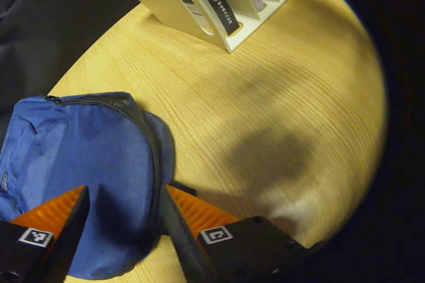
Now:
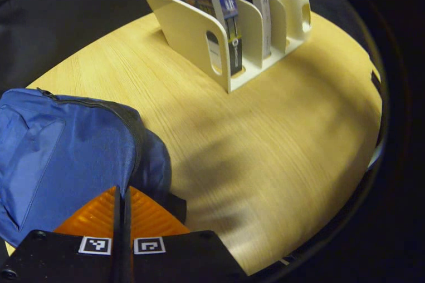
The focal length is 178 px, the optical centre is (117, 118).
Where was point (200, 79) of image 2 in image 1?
[197, 46]
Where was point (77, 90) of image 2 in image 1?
[84, 88]
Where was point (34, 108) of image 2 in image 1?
[41, 114]
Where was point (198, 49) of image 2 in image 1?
[182, 16]
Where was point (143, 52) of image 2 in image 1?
[140, 37]
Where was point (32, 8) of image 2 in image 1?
[25, 23]
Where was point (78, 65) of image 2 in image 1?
[85, 65]
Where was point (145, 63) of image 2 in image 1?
[143, 47]
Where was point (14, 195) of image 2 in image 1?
[26, 199]
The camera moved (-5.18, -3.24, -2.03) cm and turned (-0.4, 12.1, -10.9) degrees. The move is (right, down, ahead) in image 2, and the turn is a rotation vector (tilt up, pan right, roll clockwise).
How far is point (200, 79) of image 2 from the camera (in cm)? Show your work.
Match in image 1: (197, 46)
Lens distortion: too large to triangulate
Depth ≈ 30.1 cm
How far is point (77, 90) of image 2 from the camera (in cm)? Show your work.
Match in image 1: (84, 88)
Lens distortion: too large to triangulate
Depth ≈ 46.3 cm
